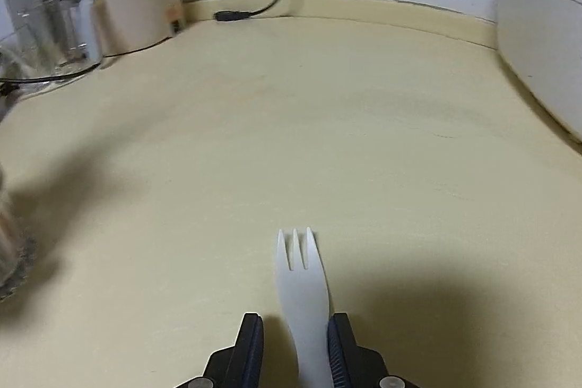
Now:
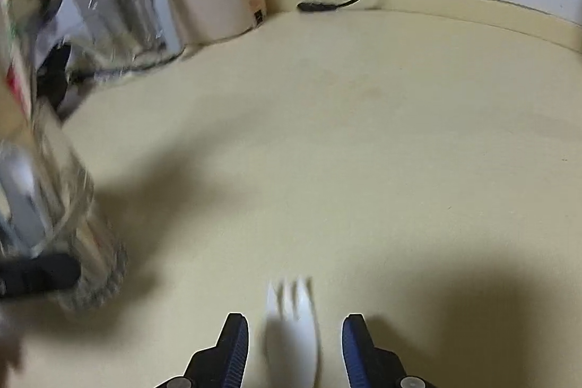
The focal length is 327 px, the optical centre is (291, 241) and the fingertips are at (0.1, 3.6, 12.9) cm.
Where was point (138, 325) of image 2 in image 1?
[43, 310]
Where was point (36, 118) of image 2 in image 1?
out of view
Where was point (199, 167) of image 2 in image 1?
[104, 166]
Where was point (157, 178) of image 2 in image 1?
[65, 177]
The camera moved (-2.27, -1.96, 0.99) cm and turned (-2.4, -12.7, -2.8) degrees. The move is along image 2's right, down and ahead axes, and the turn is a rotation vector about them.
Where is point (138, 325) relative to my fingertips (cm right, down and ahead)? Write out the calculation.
Same point in image 1: (43, 310)
Lens distortion: significant, but it mostly cancels in the depth
With the camera's turn undone = (43, 310) rotated by (2.4, 12.7, 2.8) degrees = (141, 279)
Shift in y = 279 - 325 = -46 px
Pixels from centre = 279 - 241 = 38 px
Depth = (focal length · move down - pixels from centre · move ahead) / shift = (327 · (-1.96) - 38 · 0.99) / (-46) = (-640.92 - 37.62) / (-46) = -678.54 / (-46) = 14.8 cm
Right of the camera ≈ -7.7 cm
Down from the camera ≈ 4.2 cm
From the fingertips = (right, down, depth) - fingertips = (-7.7, 4.2, 14.8) - (0.1, 3.6, 12.9) = (-7.8, 0.6, 1.9) cm
Between the fingers? no
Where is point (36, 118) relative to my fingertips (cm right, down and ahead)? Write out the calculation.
Same point in image 1: out of view, so can't triangulate
Estimated depth ≈ 11.7 cm
Right of the camera ≈ -12.7 cm
Down from the camera ≈ -6.2 cm
From the fingertips = (right, down, depth) - fingertips = (-12.7, -6.2, 11.7) - (0.1, 3.6, 12.9) = (-12.8, -9.8, -1.2) cm
Between the fingers? no
